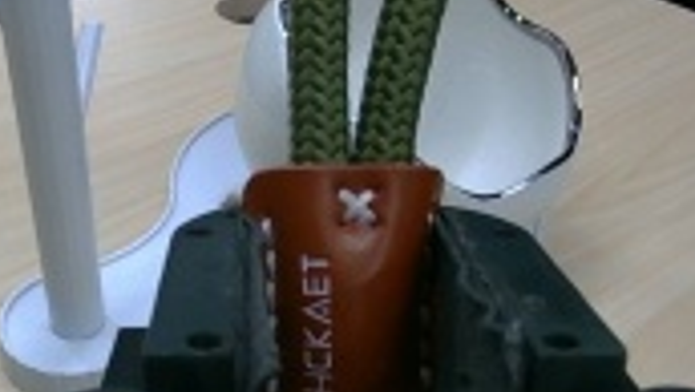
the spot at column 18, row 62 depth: 24.2 centimeters
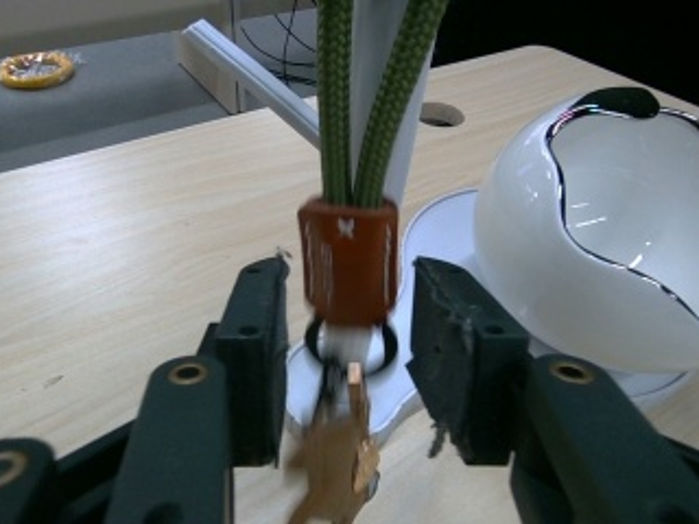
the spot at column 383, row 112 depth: 8.4 centimeters
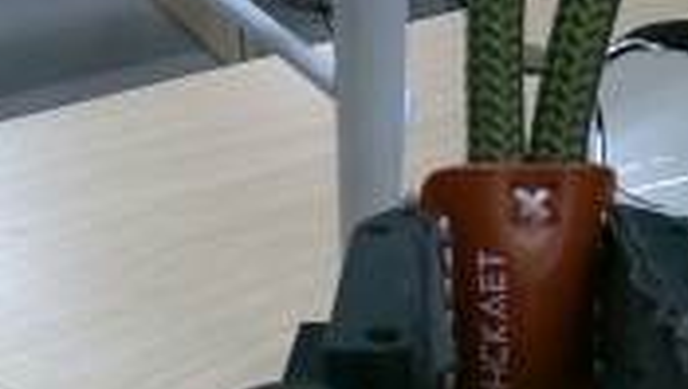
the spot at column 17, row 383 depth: 33.8 centimeters
